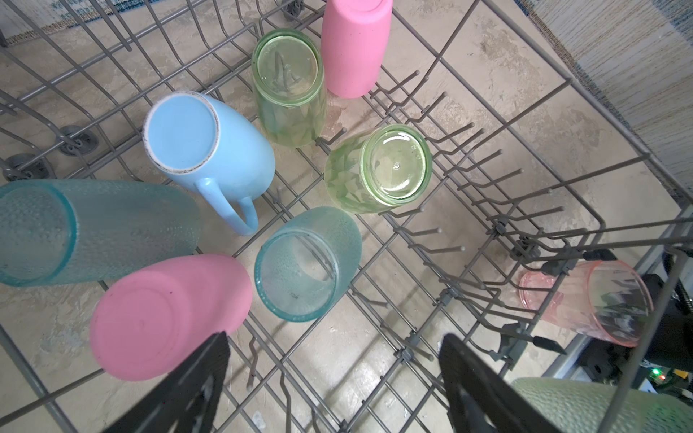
[request] Is it true that advancing the gripper 2 cm would make its fingertips undershoot the opaque pink tumbler at [186, 298]? Write 1 for yes and 0 for no.
[reply] 1
[request] The opaque pink tumbler at [186, 298] must be brought in line with the gripper. Does it move left or right in the image?
[reply] right
[request] How must the teal tumbler at [83, 230] translate in the camera frame (left/right, up/down, forward/back) to arrive where the light-blue handled mug at [205, 146] is? In cm, please. Positive means right and down and forward.
[reply] [5.7, -5.4, 3.1]
[request] Which direction on screen, down or up, brings the opaque pink tumbler at [186, 298] to the light-blue handled mug?
[reply] up
